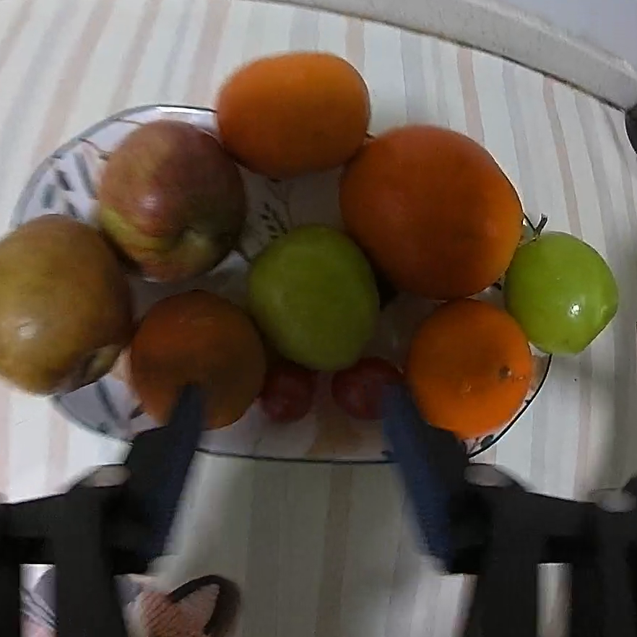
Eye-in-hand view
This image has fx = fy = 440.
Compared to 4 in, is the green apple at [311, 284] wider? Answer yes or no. No
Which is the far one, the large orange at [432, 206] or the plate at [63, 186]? plate
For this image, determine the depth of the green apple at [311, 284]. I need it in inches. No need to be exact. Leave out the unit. 6
